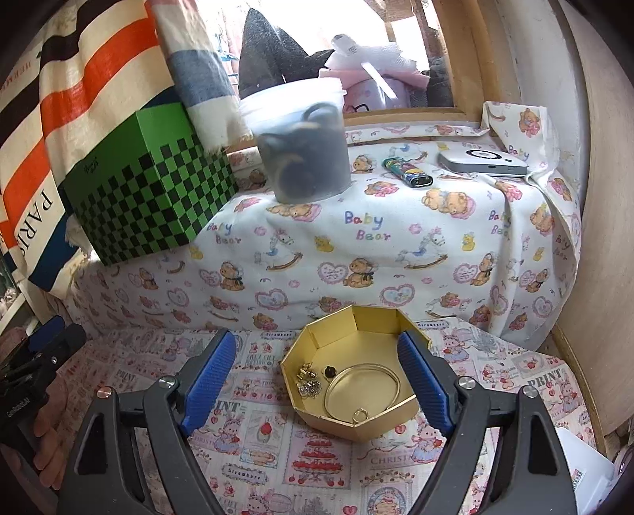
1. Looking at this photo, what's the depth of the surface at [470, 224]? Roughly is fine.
18 centimeters or so.
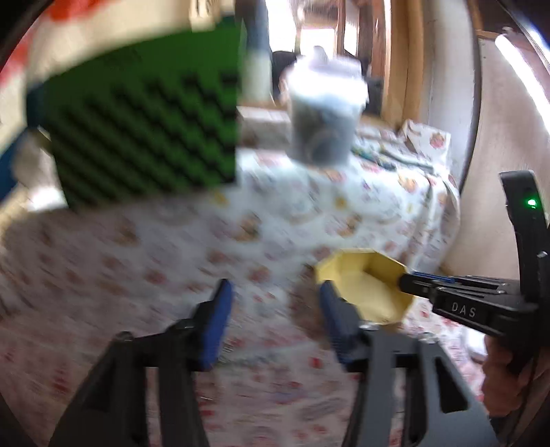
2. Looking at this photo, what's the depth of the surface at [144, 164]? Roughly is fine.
13 centimeters or so.
